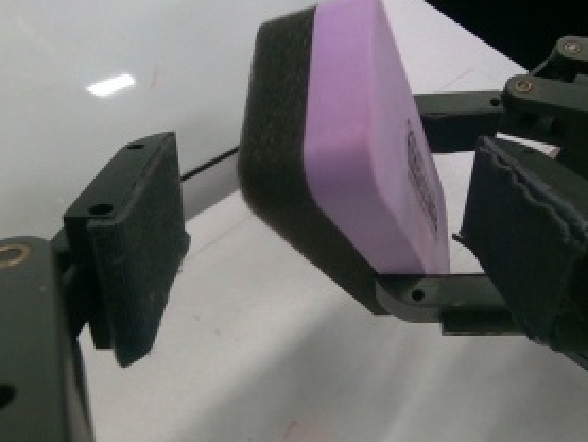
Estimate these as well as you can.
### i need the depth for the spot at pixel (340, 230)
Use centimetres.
10 centimetres

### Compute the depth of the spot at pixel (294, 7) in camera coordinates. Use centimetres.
25 centimetres

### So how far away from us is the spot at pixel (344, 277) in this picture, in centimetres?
12 centimetres

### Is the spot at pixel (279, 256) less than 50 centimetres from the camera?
yes

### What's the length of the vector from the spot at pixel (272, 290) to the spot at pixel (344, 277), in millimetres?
104 millimetres

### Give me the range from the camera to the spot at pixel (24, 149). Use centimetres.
16 centimetres

